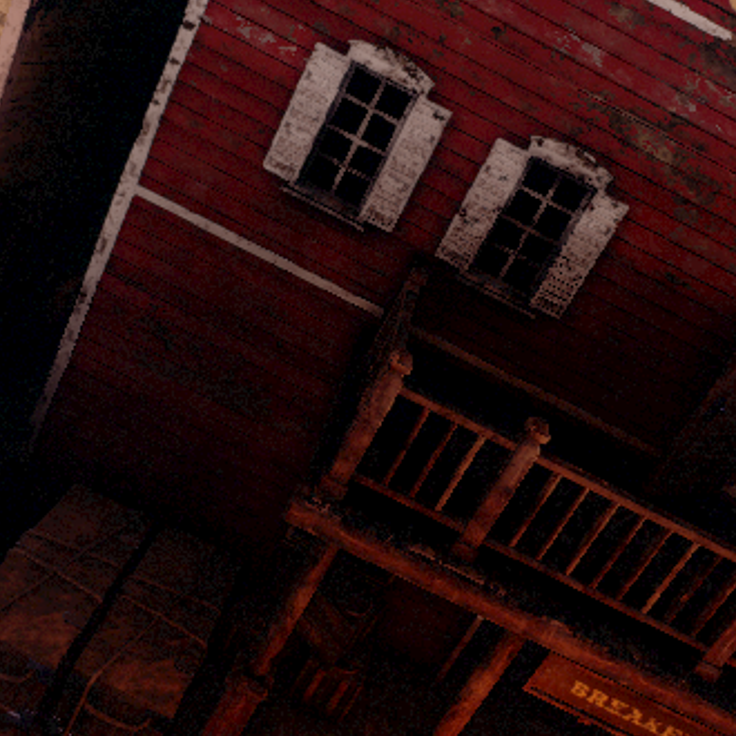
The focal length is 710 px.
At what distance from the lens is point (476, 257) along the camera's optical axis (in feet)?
24.4

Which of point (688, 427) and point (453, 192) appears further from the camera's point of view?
point (453, 192)

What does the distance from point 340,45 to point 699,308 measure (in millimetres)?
4550

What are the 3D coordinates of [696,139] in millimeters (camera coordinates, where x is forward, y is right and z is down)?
(6587, 3211, -2245)

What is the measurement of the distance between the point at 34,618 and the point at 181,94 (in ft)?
16.7

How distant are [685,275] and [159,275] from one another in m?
5.61

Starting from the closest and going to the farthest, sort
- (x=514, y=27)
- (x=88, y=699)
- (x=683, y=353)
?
1. (x=514, y=27)
2. (x=88, y=699)
3. (x=683, y=353)

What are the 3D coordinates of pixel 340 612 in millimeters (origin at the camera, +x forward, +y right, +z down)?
(7988, -273, 2515)

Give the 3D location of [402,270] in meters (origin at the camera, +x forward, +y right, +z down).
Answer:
(7.52, 0.38, -1.07)

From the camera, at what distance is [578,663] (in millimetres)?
5115

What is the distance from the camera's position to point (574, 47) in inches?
251

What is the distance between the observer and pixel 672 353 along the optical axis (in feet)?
24.6

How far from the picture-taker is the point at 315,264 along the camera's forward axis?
25.0 feet

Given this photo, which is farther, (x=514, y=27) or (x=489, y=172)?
(x=489, y=172)

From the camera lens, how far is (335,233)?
744cm

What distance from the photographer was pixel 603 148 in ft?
22.1

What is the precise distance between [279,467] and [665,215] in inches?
202

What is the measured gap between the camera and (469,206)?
709 cm

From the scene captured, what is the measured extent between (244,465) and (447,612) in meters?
3.11

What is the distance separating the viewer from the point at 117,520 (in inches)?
324

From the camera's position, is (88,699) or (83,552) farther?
(83,552)

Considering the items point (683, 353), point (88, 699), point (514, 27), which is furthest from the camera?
point (683, 353)

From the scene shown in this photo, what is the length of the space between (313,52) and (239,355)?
3397 millimetres
